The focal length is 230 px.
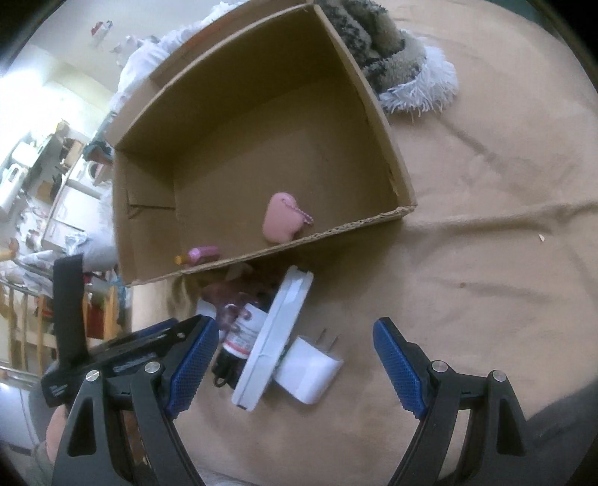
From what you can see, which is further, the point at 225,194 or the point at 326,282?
the point at 225,194

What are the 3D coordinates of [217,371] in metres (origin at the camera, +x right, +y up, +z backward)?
(-0.079, -0.112, -0.200)

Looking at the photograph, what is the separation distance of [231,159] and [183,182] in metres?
0.092

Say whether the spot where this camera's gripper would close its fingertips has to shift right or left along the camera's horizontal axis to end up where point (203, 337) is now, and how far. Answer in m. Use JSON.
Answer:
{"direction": "left", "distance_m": 0.041}

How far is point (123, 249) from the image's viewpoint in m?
0.211

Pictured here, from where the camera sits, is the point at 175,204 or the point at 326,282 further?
the point at 175,204

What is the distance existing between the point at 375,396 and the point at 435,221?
0.146 m

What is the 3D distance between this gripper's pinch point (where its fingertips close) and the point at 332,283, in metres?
0.070

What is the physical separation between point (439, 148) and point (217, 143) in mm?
258

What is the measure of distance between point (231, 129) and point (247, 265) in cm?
17.3

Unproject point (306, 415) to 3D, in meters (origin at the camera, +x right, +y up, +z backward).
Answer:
(0.008, -0.135, -0.166)

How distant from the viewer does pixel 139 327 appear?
0.317 meters

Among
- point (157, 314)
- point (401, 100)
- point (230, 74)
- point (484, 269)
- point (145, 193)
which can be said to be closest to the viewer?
point (484, 269)

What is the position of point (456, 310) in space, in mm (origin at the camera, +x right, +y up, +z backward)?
(119, -38, -138)

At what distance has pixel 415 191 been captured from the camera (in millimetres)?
177

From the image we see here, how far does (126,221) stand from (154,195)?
0.060 meters

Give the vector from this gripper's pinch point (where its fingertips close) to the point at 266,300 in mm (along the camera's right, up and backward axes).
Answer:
(-28, 0, -68)

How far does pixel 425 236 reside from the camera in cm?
16.4

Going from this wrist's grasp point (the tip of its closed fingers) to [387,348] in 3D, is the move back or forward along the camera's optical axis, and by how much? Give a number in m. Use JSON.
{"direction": "back", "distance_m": 0.044}

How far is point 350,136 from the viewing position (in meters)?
0.193

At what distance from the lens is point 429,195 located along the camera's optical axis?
0.560 ft

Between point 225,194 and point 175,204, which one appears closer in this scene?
point 225,194

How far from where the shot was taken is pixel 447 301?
0.144 metres

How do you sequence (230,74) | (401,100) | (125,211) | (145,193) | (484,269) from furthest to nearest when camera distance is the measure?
(145,193) > (125,211) > (401,100) > (230,74) > (484,269)

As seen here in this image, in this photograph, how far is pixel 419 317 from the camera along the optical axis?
151mm

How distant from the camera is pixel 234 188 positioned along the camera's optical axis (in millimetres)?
251

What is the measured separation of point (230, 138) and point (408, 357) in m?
0.283
